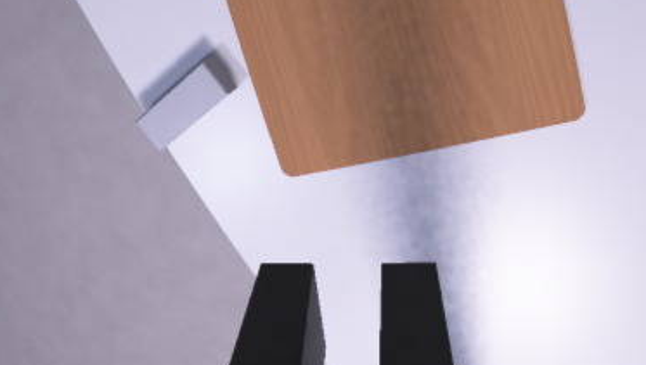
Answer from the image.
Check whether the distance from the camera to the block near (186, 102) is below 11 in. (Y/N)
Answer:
N
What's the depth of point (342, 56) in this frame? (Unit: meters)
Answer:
0.474
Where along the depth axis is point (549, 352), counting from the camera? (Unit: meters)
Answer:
0.544
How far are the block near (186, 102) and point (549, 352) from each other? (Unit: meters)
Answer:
0.366
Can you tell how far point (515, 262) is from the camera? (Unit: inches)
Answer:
20.2
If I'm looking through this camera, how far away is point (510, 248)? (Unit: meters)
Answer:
0.510
